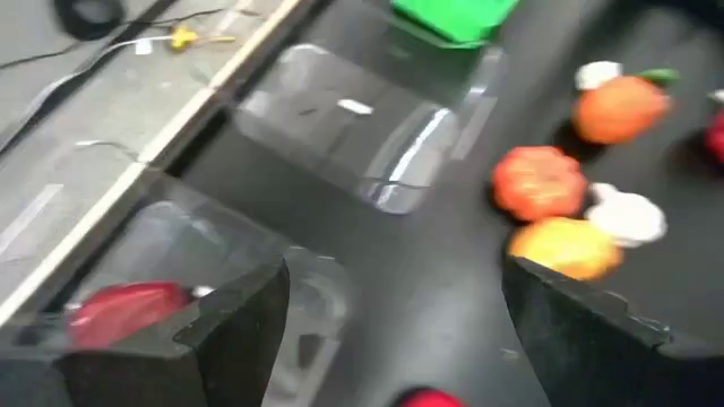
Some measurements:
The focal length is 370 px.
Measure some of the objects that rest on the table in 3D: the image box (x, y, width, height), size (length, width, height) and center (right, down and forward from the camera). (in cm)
- orange pumpkin: [491, 146, 96, 74]; [8.0, 7.1, 5.5]; [17.6, -1.5, 37.8] cm
- orange pumpkin: [574, 76, 97, 69]; [15.4, 6.3, 6.6]; [32.0, -10.3, 40.9] cm

